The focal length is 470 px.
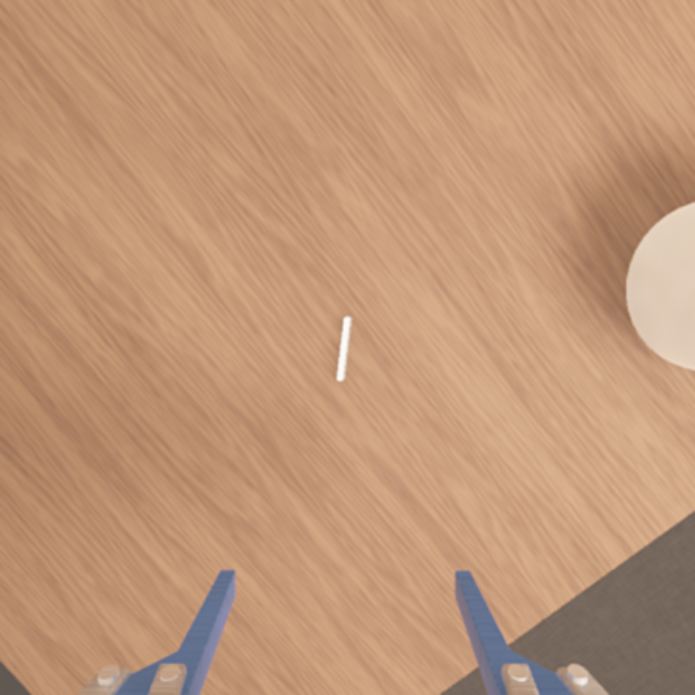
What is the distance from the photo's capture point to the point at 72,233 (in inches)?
9.87

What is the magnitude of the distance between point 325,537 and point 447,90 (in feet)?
0.82

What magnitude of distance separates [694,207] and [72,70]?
1.054 feet

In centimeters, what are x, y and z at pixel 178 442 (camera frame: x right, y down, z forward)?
(-9.4, 5.2, 26.6)

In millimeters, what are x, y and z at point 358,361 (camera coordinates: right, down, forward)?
(6, 7, 258)

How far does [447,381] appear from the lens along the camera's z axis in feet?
0.85

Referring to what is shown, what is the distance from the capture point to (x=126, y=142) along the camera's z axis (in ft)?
0.80

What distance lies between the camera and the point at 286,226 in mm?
248

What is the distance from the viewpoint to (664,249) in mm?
223

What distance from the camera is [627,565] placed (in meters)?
1.13

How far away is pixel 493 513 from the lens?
10.56 inches

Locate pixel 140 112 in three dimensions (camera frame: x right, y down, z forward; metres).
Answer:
(-0.107, -0.122, 0.241)

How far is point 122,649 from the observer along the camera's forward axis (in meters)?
0.28

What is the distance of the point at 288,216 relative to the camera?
0.25 m

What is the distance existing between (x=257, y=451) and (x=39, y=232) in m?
0.17

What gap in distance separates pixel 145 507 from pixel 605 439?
259 mm
